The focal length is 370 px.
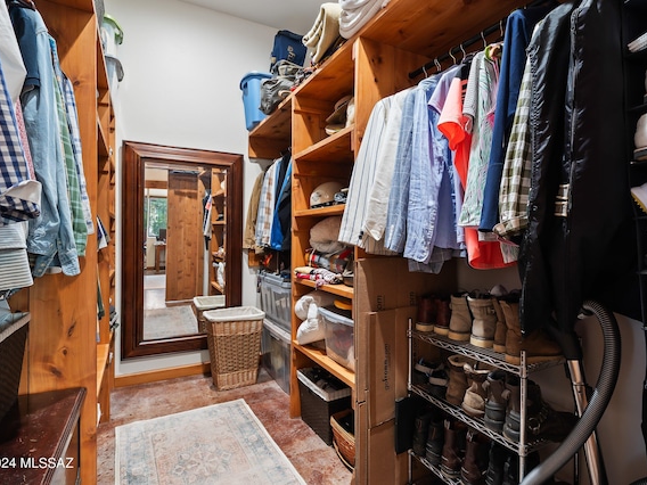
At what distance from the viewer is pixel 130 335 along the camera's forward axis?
108 inches

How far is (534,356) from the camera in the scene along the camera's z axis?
110 cm

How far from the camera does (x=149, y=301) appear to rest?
112 inches

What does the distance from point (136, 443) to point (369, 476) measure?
4.04ft

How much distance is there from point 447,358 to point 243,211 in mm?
2034

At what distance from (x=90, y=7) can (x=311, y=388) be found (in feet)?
6.29

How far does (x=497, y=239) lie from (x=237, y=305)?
2.39 meters

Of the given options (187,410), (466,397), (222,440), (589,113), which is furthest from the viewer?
(187,410)

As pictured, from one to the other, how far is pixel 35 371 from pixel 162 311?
1673mm

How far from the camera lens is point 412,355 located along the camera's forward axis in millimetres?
1559

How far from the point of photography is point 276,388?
261 cm

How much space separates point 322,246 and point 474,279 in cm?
87

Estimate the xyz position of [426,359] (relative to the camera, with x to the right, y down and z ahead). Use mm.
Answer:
(459, 518, 1624)

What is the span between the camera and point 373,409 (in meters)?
1.49

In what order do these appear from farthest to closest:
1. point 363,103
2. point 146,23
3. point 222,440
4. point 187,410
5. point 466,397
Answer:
point 146,23 > point 187,410 > point 222,440 > point 363,103 > point 466,397

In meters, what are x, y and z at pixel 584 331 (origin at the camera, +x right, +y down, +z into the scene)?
(0.91, 0.31, 1.25)

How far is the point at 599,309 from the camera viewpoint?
0.96 meters

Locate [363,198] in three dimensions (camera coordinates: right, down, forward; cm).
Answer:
(16, -18, 148)

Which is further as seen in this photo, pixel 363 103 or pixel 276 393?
pixel 276 393

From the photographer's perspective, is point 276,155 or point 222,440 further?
point 276,155

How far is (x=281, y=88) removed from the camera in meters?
2.47

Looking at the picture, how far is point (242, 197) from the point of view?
3083mm

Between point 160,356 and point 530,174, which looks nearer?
point 530,174
